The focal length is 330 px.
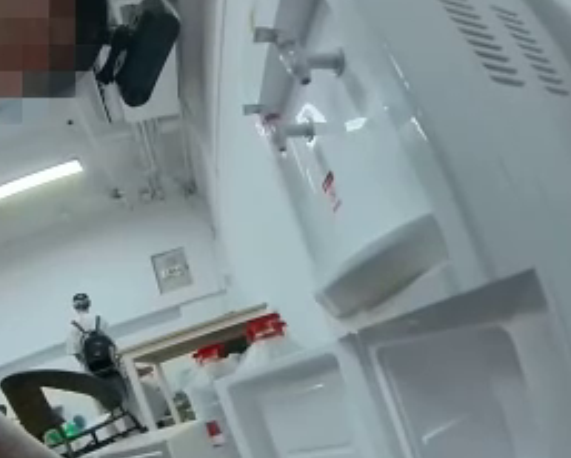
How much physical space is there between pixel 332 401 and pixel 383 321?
259mm

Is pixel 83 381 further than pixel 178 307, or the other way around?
pixel 178 307

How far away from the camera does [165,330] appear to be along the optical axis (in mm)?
4267

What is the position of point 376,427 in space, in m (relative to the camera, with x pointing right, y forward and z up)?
(0.119, 0.381, -0.264)

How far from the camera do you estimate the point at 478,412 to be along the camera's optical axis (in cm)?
37.4

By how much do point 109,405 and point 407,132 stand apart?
1522mm

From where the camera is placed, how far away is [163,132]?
13.171 ft

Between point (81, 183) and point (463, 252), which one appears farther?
point (81, 183)

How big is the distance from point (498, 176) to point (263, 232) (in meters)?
1.816

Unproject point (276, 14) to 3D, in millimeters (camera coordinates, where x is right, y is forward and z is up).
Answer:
(-15, 368, 242)

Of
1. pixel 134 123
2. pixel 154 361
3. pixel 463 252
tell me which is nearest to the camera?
pixel 463 252

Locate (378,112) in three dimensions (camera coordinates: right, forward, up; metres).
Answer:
(0.077, 0.286, 0.103)

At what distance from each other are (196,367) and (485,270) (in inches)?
51.54

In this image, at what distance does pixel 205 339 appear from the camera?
2.222m

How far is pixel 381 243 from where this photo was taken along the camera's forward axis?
0.229 metres

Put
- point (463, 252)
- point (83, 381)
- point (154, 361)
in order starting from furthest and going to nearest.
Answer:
point (154, 361), point (83, 381), point (463, 252)

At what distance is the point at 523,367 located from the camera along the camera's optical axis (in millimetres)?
182

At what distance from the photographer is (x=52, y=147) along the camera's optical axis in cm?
370.5

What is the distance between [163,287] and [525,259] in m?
4.718

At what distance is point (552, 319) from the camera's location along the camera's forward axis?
16.3cm

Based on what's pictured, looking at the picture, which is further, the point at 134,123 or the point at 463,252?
the point at 134,123

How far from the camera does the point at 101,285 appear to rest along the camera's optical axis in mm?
4325

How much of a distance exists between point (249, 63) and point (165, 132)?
3890 millimetres
